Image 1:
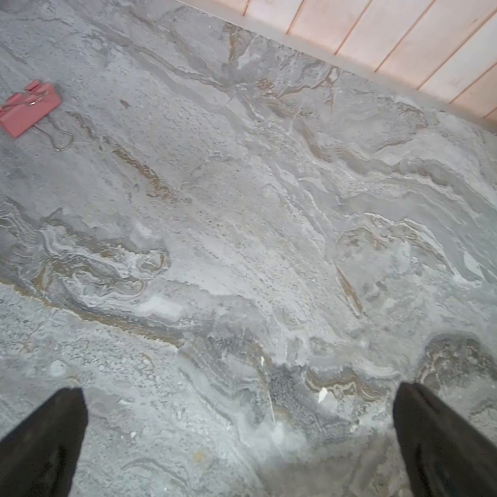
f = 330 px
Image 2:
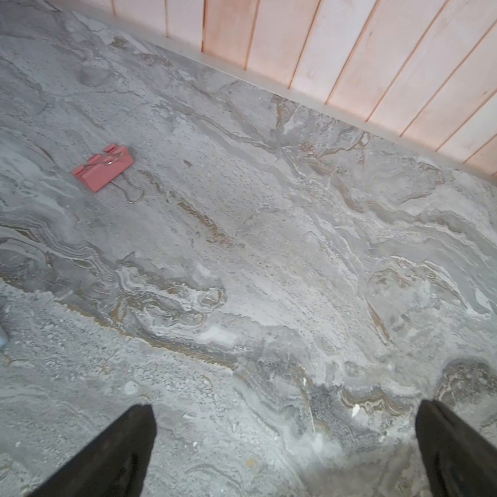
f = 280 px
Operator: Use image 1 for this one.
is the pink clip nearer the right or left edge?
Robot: Left
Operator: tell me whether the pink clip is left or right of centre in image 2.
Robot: Left
